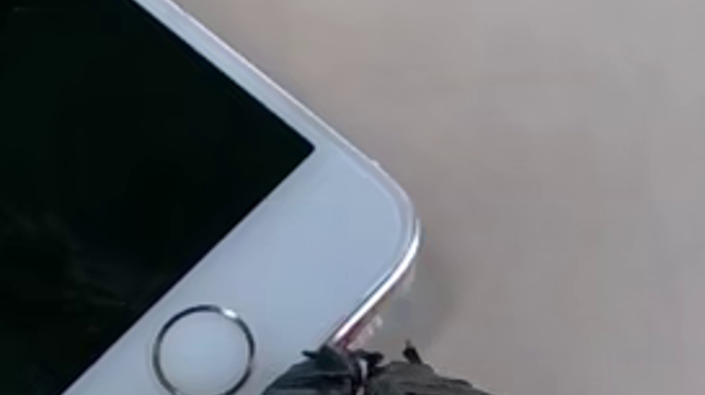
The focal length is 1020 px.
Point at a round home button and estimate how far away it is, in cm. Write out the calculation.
Pixel: (205, 347)
Endpoints: (153, 354), (254, 354)
Span in pixels = 254 − 153 = 101 px
Physical span ≈ 1.0 cm
Distance = focal length × physical span / span in pixels = 1020 × 1.0 / 101 = 10.1 cm
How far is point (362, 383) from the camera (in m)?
0.089
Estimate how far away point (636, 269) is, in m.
0.115
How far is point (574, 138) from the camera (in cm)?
12.1
